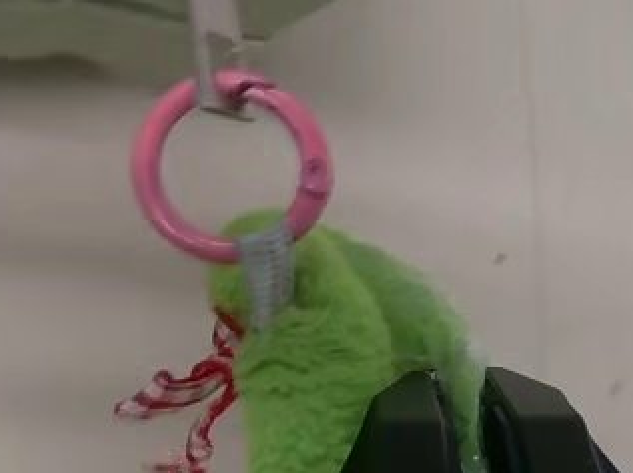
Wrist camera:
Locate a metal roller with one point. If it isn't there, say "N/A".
N/A

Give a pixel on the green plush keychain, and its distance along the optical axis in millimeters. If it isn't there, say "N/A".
(334,416), 89 mm

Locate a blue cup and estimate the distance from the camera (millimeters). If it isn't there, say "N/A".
N/A

